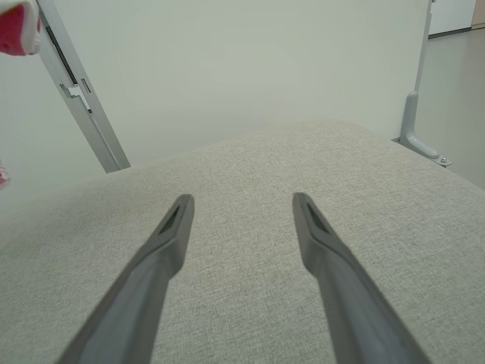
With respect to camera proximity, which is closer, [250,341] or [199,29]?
[250,341]

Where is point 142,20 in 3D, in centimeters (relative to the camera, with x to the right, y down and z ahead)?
(-23.2, -37.4, 56.1)

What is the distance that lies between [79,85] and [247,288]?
657mm

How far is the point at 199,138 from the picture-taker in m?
0.737

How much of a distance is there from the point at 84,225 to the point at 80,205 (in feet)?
0.197

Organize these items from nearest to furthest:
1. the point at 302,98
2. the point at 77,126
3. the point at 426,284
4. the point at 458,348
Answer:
the point at 458,348
the point at 426,284
the point at 77,126
the point at 302,98

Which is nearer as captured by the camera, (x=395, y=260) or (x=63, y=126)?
(x=395, y=260)

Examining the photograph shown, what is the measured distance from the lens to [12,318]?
20.6cm

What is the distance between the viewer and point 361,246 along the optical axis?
8.49 inches

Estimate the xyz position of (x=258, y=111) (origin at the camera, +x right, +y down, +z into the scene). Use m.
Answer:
(0.046, -0.206, 0.736)

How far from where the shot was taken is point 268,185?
30.7 cm

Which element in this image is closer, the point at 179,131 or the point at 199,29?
the point at 199,29

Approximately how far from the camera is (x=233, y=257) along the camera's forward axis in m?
0.226

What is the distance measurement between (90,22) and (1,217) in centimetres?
45.5

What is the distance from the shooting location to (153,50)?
597 mm

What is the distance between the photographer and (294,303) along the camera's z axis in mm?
186

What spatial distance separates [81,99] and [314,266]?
0.727 meters

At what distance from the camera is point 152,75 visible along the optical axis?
623 millimetres

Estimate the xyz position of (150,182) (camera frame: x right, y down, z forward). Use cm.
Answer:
(-13.6, 0.0, 36.6)

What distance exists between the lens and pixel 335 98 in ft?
2.526

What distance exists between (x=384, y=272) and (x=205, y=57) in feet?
2.031

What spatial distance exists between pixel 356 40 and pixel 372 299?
0.816m

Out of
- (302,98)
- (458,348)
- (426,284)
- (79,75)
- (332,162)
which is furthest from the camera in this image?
(302,98)
